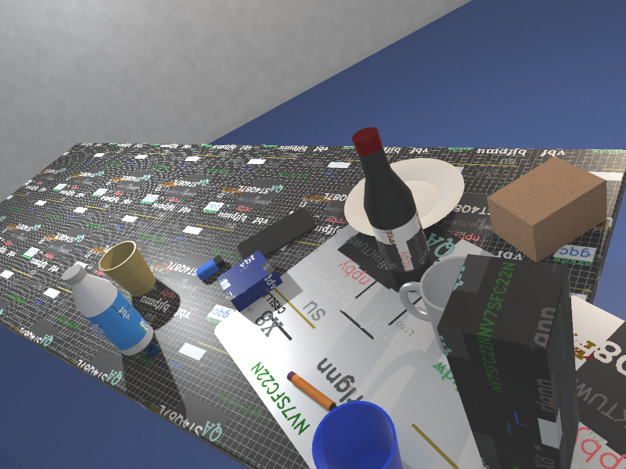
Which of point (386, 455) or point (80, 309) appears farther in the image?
point (80, 309)

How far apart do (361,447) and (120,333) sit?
1.370 feet

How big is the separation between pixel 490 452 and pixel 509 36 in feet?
8.97

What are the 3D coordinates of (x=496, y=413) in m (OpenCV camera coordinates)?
(0.142, 0.139, 0.382)

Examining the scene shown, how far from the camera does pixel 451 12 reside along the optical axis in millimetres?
3229

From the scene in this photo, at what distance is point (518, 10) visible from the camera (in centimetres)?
287.8

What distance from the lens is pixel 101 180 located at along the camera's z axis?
4.453 feet

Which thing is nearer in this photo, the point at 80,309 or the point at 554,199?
the point at 554,199

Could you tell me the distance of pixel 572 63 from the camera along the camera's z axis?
2254 mm

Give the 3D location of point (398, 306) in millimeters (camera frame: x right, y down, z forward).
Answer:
(113, 95, 649)

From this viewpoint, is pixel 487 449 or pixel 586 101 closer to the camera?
pixel 487 449

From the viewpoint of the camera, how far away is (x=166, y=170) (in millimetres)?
1248

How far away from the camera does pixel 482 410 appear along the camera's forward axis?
38.9 cm

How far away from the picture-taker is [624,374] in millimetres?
484

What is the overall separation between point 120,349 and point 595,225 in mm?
703

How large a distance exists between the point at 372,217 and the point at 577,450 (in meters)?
0.31

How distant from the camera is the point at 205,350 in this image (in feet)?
2.37

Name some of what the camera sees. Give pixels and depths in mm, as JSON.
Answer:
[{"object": "cup", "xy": [129, 270], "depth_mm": 841}, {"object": "bottle", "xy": [108, 310], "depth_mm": 719}]
